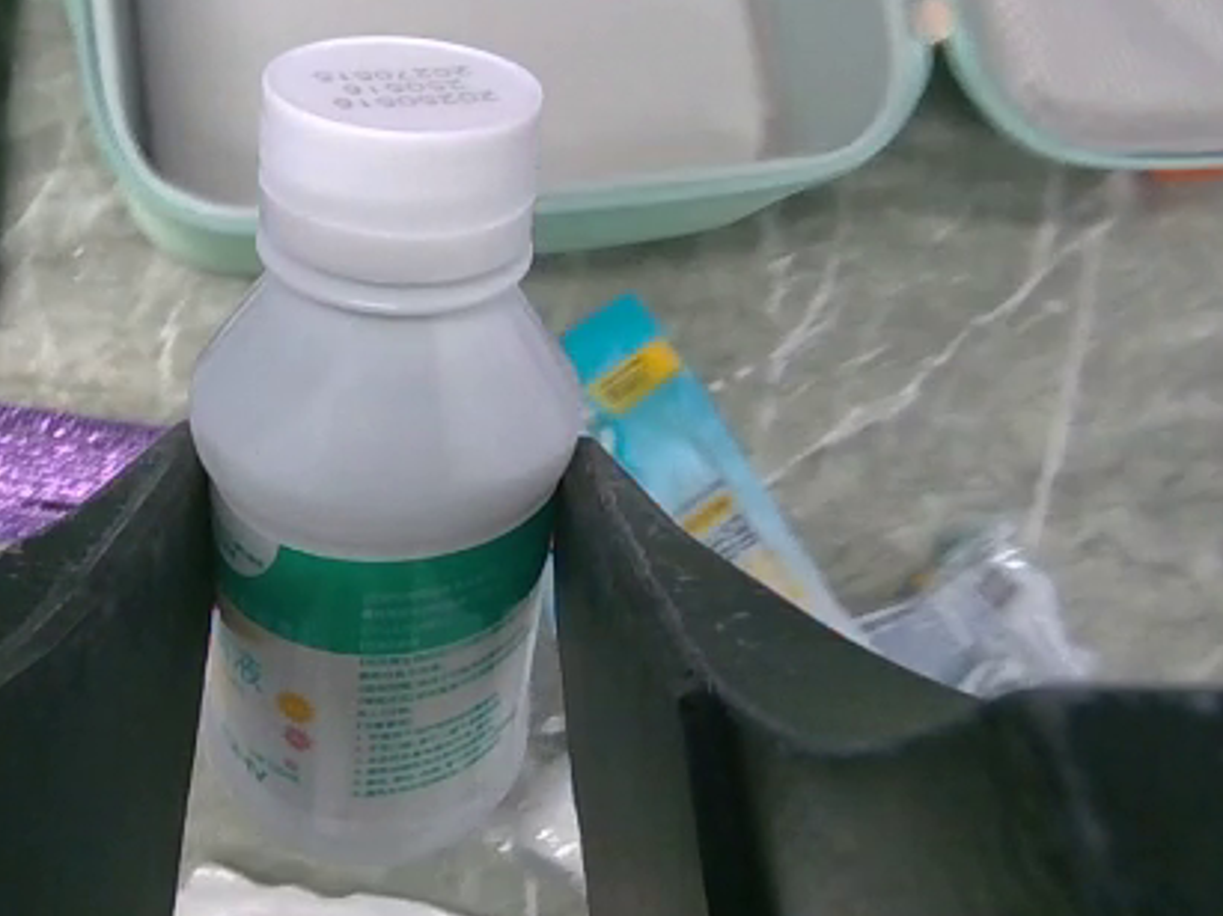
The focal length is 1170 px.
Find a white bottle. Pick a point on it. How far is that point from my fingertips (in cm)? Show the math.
Where the fingertips would meet: pixel (395, 458), depth ≈ 14.9 cm
White bottle: pixel (382, 402), depth ≈ 11.8 cm
Ahead = object depth - fingertip depth = 11.8 - 14.9 = -3.1 cm
Right of the fingertips ≈ 0.0 cm
Down from the fingertips ≈ -0.9 cm
Total distance = √(ahead² + right² + down²) = √((-3.1)² + 0.0² + (-0.9)²) = 3.2 cm
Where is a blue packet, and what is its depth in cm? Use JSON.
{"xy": [656, 417], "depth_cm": 37.1}
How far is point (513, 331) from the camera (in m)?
0.125
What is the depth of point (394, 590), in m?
0.122
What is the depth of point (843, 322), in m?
0.397
